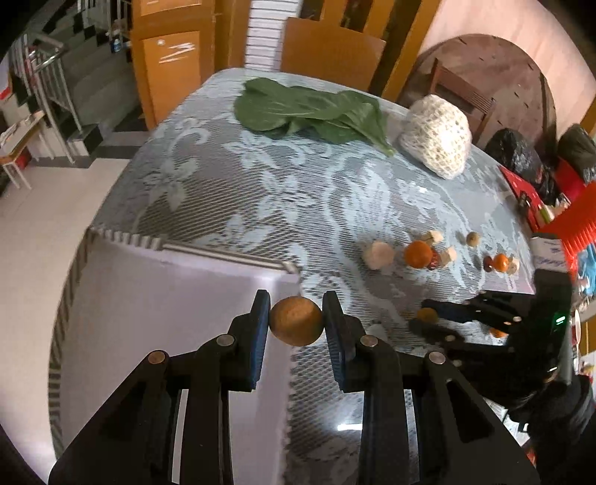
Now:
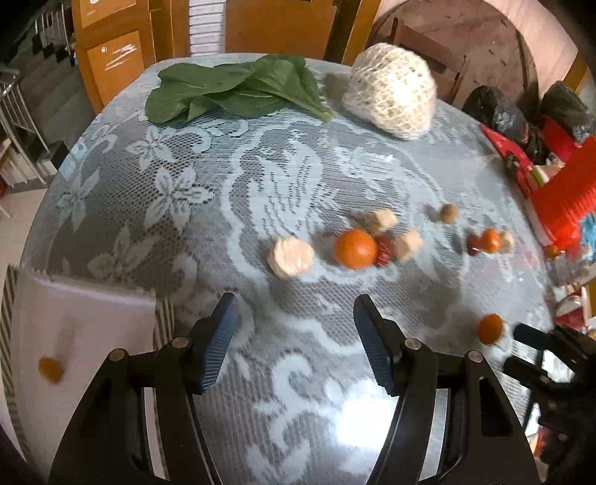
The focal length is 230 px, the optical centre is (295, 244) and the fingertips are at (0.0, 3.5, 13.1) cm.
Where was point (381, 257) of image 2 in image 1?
[432, 264]
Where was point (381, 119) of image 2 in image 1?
[430, 161]
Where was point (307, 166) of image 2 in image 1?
[380, 192]
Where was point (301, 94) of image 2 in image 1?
[375, 132]
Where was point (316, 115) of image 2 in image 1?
[381, 150]
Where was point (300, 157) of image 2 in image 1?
[374, 184]
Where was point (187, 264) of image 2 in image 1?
[300, 252]
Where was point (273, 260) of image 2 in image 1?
[366, 257]
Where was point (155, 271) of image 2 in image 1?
[271, 254]
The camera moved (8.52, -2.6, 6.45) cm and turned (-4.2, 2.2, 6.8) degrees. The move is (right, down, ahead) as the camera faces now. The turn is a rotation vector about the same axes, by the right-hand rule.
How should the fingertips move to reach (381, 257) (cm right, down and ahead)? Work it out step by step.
Match in image 1: (432, 264)
Lens distortion: too large to triangulate
Estimated depth ~ 18.4 cm
Right of the camera ~ 7.3 cm
Down from the camera ~ 1.1 cm
Offset = (right, down, depth) - fingertips = (7.3, 1.1, 18.4) - (0.0, 3.5, 13.1) = (7.3, -2.4, 5.3) cm
Between the fingers? no
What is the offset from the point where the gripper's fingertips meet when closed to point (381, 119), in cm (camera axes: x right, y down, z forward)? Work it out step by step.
Match in image 1: (430, 161)
Lens distortion: too large to triangulate
Estimated depth ~ 26.2 cm
Right of the camera ~ 11.7 cm
Down from the camera ~ -16.9 cm
Offset = (right, down, depth) - fingertips = (11.7, -16.9, 26.2) - (0.0, 3.5, 13.1) = (11.7, -20.4, 13.1) cm
Between the fingers? no
